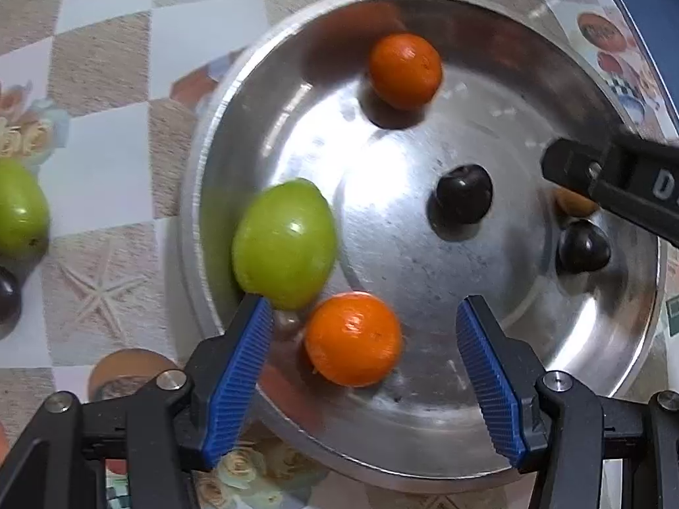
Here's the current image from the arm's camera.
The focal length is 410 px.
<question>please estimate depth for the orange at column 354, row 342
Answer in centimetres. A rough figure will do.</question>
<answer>Approx. 13 cm.</answer>
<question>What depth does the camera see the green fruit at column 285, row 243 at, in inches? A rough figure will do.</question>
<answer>Approx. 5 in.</answer>
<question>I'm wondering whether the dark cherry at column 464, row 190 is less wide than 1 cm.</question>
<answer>No.</answer>
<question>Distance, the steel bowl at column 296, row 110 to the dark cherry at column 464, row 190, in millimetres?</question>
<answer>Approx. 84 mm.</answer>
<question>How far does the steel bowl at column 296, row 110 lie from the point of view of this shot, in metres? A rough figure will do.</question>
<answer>Approx. 0.18 m.</answer>
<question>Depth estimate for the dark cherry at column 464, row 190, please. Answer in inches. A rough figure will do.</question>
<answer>Approx. 7 in.</answer>
